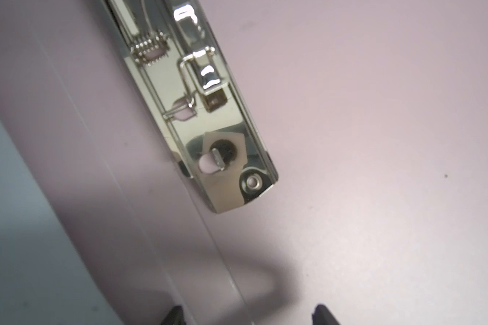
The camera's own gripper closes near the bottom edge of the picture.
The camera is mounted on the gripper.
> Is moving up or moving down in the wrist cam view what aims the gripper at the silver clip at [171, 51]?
Up
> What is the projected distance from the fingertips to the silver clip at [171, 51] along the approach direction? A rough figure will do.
3 centimeters
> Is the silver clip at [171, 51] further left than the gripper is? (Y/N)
Y
